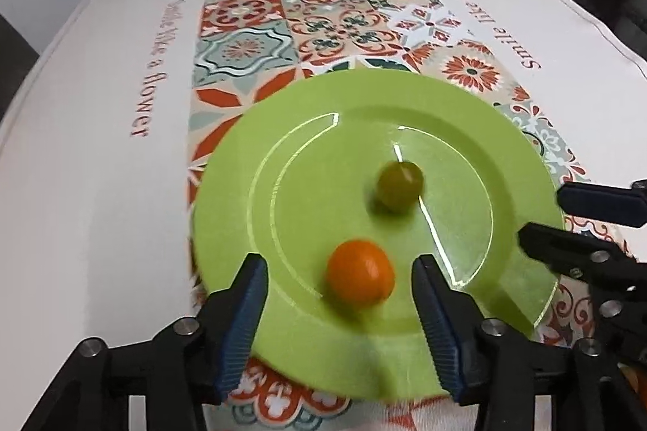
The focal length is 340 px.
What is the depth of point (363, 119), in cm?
23.8
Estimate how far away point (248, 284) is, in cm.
10.1
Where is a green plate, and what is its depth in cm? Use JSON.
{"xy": [322, 142], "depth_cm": 22.7}
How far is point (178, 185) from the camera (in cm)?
21.6
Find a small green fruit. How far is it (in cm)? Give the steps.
Location: (401, 185)
Opposite edges: (386, 211), (411, 162)
Size in the image = sqrt((411 - 386)**2 + (211 - 162)**2) = 55 px
True size ~ 3.2 cm
Distance = focal length * true size / size in the image = 340 * 3.2 / 55 = 19.8 cm
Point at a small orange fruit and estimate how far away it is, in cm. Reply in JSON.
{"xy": [361, 271], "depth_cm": 14.9}
